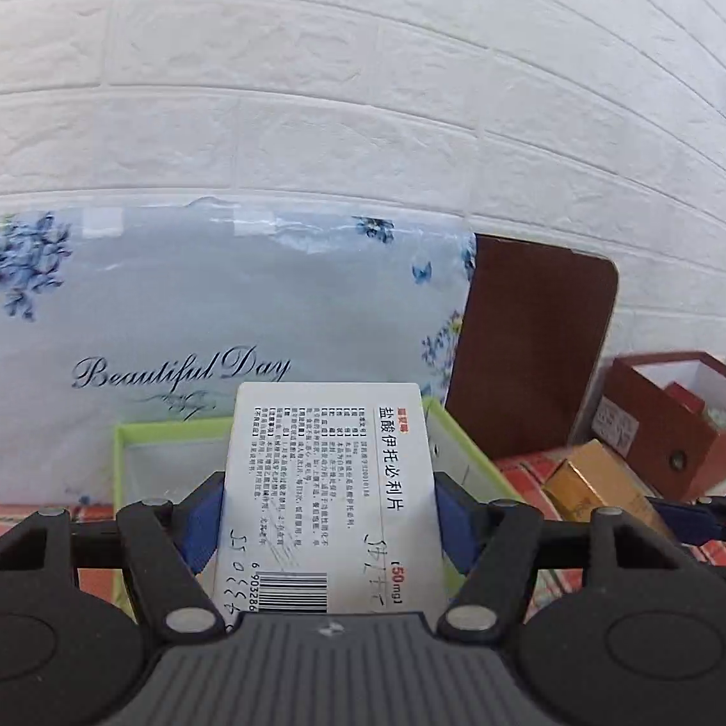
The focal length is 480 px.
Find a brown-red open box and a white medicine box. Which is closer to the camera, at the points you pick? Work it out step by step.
Brown-red open box: at (689, 419), depth: about 41.5 cm
White medicine box: at (330, 496), depth: about 13.0 cm
Compare the depths: 13.0 < 41.5
Answer: white medicine box
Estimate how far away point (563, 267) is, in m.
0.422
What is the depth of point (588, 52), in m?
0.341
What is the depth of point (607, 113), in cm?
37.8
